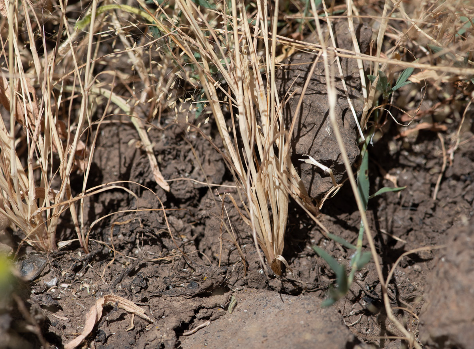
From where the picture was taken, the green leaf near 111,8 is about 31.1 centimetres away.
From the lens, the green sprout near 358,254 is about 23.3 centimetres away.
The brown rock near 317,111 appears at a camera distance of 28.5 centimetres.
Looking through the camera, the surface at 139,120 is about 32.6 centimetres away.
